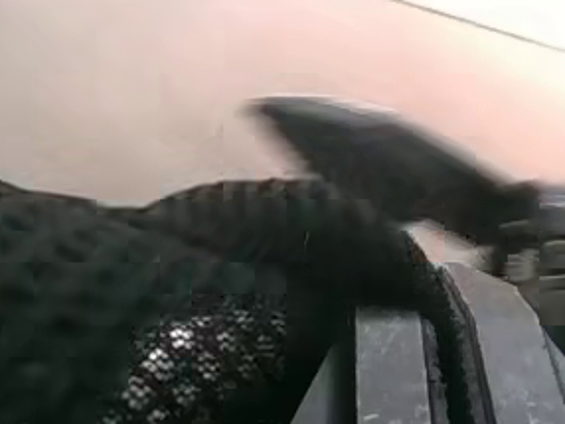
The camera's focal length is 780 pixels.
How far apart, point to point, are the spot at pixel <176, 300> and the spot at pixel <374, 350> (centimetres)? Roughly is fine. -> Close to 3 cm.
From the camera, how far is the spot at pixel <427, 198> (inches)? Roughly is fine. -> That's 7 in.
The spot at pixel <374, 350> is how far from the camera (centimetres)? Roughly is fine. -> It's about 7 cm away.
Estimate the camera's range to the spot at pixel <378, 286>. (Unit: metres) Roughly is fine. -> It's about 0.09 m away.
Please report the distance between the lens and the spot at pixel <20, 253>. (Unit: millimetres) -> About 87 mm.
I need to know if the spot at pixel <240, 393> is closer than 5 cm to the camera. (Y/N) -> N
